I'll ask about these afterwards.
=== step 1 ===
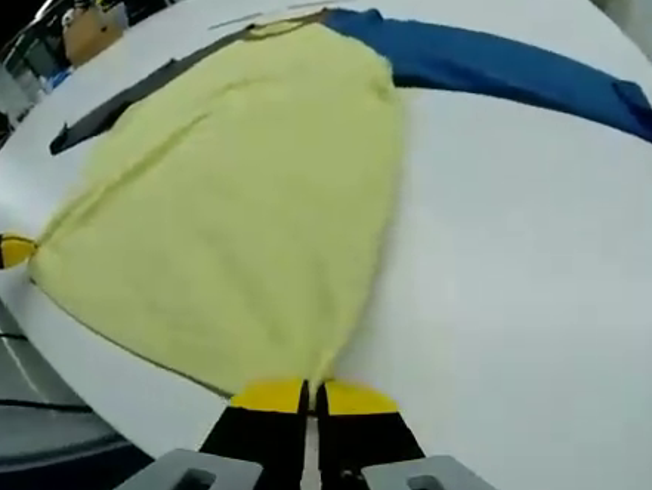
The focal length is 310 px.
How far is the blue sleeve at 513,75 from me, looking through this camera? 18.7 cm
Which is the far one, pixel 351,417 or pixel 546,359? Pixel 546,359
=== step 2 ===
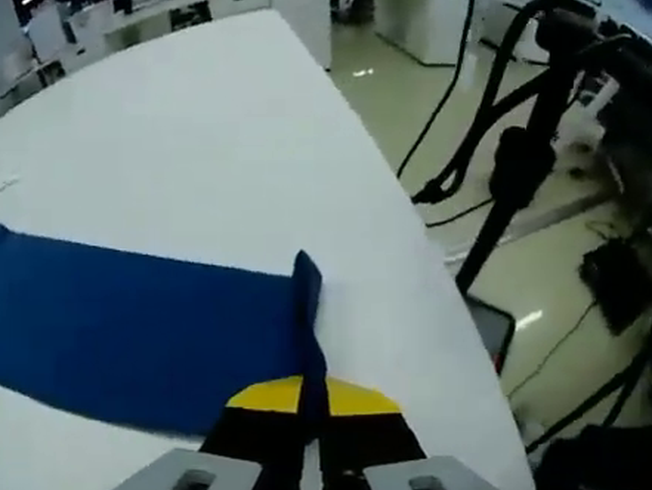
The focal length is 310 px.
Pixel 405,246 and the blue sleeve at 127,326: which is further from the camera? Pixel 405,246
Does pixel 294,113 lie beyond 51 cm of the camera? No
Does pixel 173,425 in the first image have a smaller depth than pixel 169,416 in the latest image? No
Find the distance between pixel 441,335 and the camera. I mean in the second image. 15.1 cm
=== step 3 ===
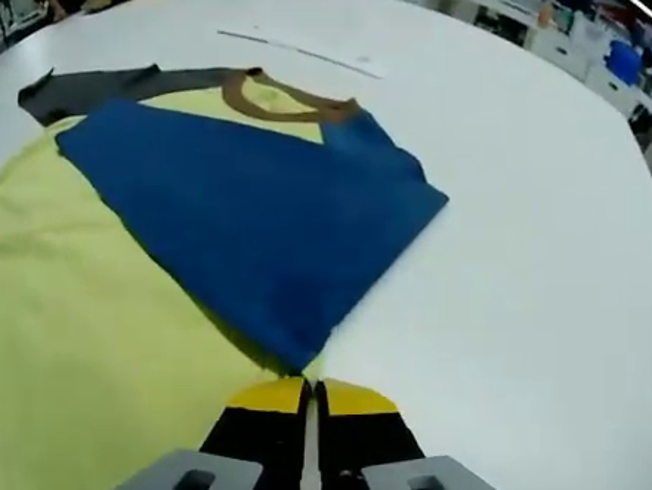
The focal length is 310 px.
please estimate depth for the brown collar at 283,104 24.1 cm
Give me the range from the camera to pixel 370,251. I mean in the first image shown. 15.2 cm
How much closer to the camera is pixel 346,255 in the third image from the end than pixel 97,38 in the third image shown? 26.7 cm
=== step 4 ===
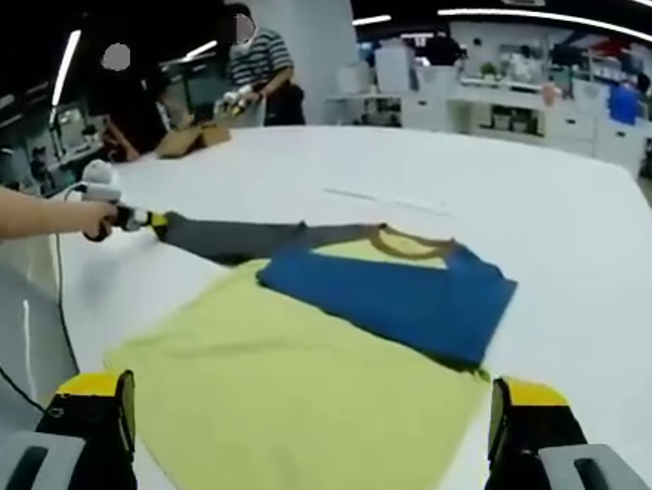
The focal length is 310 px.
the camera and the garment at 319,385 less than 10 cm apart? No
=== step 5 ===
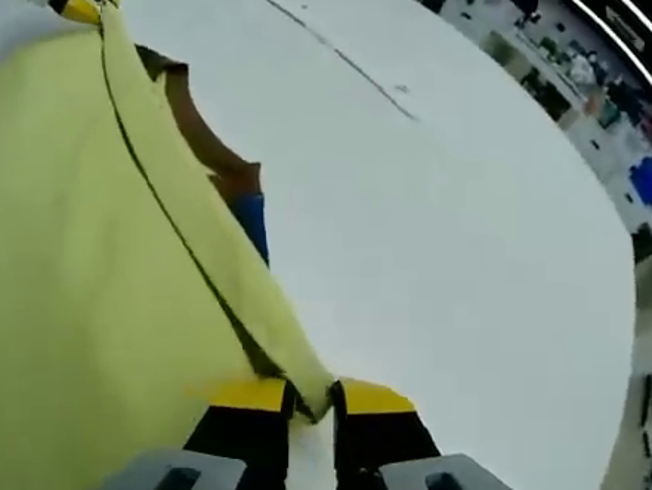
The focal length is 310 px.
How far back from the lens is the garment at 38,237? 9.7 cm
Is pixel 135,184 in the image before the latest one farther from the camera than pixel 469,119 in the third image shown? Yes
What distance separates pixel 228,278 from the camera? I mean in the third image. 14.8 cm
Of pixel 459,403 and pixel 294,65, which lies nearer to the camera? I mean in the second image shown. Pixel 459,403
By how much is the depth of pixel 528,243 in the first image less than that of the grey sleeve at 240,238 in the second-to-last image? 38.9 cm
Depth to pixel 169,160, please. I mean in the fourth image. 122.8 cm
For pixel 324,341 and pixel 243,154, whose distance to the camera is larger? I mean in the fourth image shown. Pixel 243,154
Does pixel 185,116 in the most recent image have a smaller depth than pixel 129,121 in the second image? Yes
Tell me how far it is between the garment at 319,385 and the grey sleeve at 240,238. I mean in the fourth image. 32.1 cm
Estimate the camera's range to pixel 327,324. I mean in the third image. 13.9 cm
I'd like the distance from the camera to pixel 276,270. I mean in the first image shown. 15.4 cm
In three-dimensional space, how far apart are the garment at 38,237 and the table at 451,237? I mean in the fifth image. 23.0 cm
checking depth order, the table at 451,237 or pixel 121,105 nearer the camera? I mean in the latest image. Pixel 121,105
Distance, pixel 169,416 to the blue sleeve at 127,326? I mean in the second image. 5.4 cm
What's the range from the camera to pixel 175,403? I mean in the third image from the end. 11.4 cm
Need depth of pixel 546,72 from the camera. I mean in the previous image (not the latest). 342.6 cm
